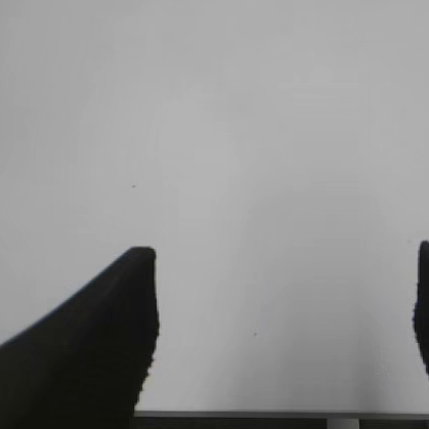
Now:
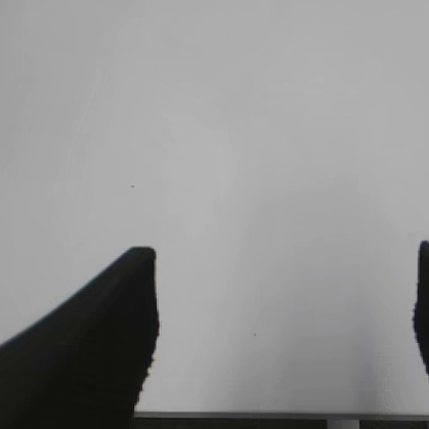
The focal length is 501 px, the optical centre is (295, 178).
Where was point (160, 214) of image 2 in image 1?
[161, 214]
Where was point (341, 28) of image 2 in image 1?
[342, 28]
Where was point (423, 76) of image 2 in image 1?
[423, 76]
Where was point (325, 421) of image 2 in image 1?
[324, 420]
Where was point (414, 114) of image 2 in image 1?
[414, 114]
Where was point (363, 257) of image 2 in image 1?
[364, 257]
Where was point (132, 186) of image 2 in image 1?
[133, 186]
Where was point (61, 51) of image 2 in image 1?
[63, 51]
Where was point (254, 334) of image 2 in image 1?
[254, 333]
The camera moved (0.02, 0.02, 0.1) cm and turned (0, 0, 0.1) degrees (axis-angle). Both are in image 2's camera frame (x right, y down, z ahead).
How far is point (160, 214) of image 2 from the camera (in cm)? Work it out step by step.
Match in image 1: (161, 214)
Lens distortion: small
With the camera's turn undone = (161, 214) rotated by (0, 0, -0.1) degrees = (161, 214)
Disparity in x = 161 − 160 = 1 px, too small to triangulate
Depth ≈ 38.4 cm
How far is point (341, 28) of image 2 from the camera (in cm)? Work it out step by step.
Match in image 1: (342, 28)
Lens distortion: small
With the camera's turn undone = (342, 28) rotated by (0, 0, -0.1) degrees = (342, 28)
Disparity in x = 342 − 341 = 1 px, too small to triangulate
Depth ≈ 53.3 cm
